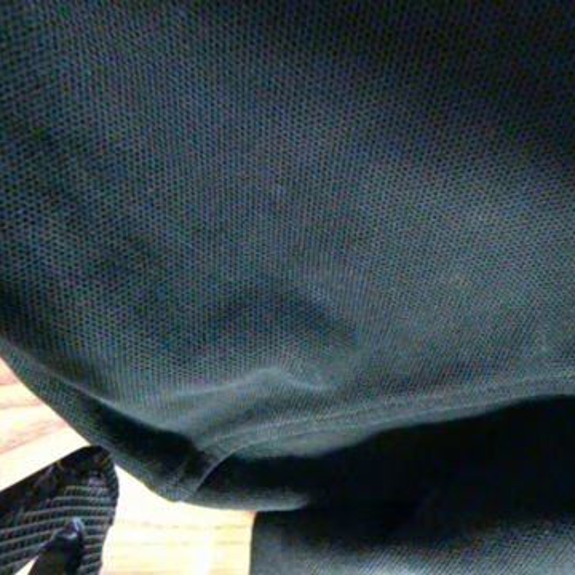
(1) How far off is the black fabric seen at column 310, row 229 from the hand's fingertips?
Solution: Around 0.045 m, I'd say.
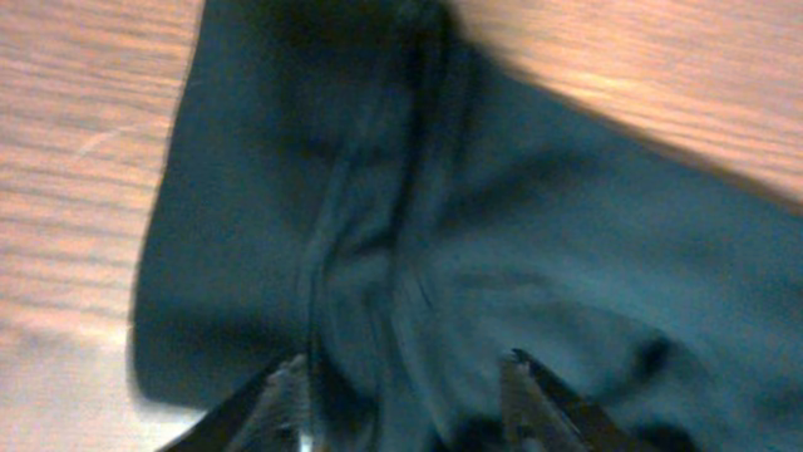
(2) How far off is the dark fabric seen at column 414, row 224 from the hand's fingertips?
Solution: Around 0.079 m, I'd say.
